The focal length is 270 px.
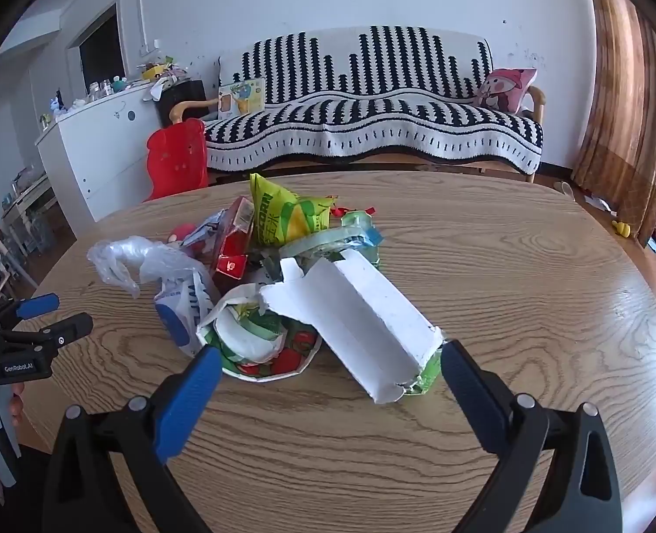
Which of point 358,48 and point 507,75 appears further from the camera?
point 358,48

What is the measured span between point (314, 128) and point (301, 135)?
5.4cm

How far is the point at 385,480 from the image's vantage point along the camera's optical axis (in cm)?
12.2

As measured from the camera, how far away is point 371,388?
0.470ft

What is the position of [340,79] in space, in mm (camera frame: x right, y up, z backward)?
(60, 982, -1162)

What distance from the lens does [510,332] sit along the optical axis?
0.185 meters

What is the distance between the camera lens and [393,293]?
6.44 inches

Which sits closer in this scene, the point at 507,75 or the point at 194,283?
the point at 194,283

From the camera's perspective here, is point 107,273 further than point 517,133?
No

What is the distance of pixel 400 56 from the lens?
3.477 ft

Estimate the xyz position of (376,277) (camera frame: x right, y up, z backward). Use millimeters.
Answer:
(31, -7, -169)

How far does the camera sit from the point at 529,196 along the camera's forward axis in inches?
13.85

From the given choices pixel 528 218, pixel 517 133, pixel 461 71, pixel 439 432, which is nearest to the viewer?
pixel 439 432

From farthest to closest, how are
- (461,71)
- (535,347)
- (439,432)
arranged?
(461,71), (535,347), (439,432)

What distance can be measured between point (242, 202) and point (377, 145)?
2.562ft

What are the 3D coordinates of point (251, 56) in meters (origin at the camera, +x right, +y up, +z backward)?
(-0.447, 1.226, -1.158)

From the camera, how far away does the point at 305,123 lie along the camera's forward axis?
88.6 cm

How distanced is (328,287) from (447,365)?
0.088 m

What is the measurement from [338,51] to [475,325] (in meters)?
1.506

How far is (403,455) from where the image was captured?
0.435 ft

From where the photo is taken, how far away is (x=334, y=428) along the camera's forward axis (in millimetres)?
154

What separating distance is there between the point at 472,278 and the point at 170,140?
118.2cm

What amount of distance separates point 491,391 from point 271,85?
1.593m
